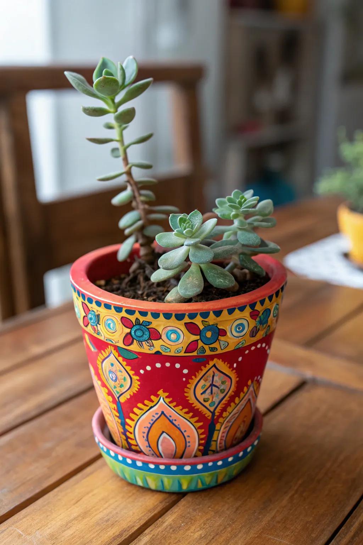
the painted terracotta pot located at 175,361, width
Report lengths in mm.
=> 135 mm
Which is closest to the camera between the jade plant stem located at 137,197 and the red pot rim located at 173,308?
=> the red pot rim
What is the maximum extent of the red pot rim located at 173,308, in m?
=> 0.124 m
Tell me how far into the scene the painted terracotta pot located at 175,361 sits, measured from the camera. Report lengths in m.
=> 0.487 m
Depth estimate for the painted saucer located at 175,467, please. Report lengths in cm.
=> 51.6 cm
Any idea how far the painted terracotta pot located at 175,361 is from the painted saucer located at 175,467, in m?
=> 0.074 m
